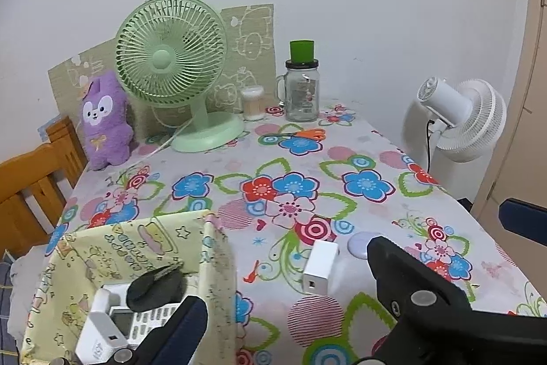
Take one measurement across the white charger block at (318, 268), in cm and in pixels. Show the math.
Physical size ≈ 5.7 cm
Edge pixels: (312, 294), (326, 241)
Apparent size = √((326 − 312)² + (294 − 241)²) = 55 px
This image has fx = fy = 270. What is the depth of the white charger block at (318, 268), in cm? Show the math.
Depth = focal length × physical size ÷ apparent size = 270 × 5.7 ÷ 55 = 28.0 cm
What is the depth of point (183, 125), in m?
0.550
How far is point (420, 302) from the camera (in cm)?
6.4
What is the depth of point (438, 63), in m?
0.738
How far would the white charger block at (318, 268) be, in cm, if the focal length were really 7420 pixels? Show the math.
Depth = focal length × physical size ÷ apparent size = 7420 × 5.7 ÷ 55 = 769.0 cm
